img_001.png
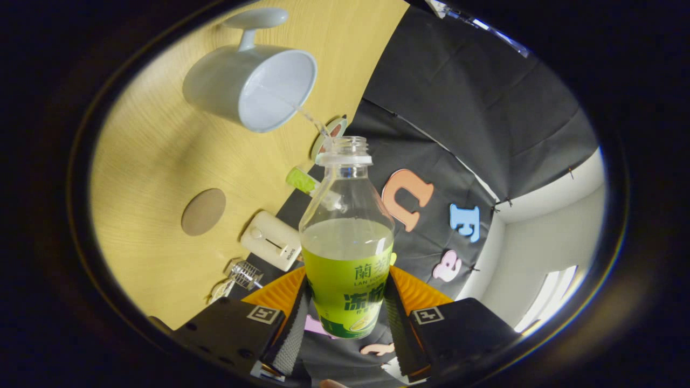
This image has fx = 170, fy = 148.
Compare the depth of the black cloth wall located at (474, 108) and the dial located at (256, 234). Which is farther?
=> The black cloth wall
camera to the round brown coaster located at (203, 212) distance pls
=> 20.2 centimetres
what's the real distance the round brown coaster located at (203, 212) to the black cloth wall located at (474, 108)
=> 111.5 centimetres
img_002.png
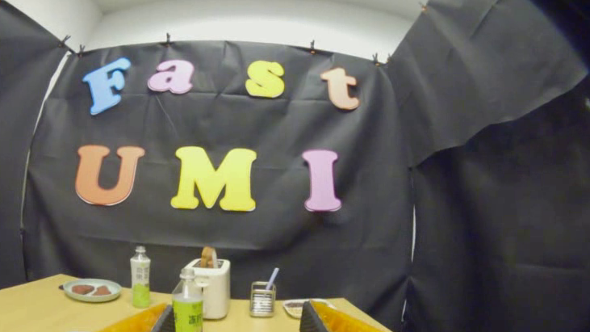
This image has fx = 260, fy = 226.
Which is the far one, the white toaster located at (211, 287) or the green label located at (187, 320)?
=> The white toaster
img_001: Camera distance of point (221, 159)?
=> 19.2 centimetres
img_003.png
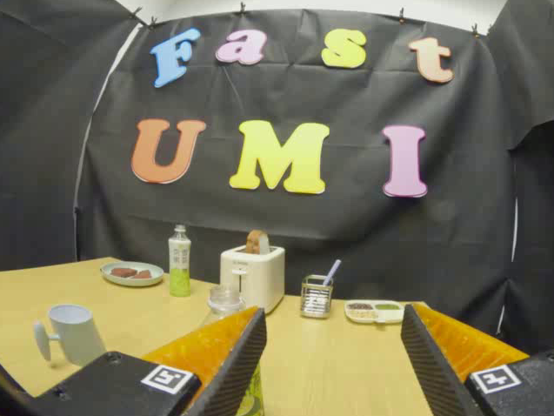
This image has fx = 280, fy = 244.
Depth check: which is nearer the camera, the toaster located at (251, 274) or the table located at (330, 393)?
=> The table
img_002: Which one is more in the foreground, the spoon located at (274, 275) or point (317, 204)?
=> The spoon located at (274, 275)
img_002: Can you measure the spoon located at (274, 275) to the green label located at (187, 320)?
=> 42.7 centimetres
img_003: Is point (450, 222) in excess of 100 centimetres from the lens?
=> No
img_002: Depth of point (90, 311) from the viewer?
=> 42.6 centimetres
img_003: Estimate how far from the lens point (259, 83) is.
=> 102.5 centimetres
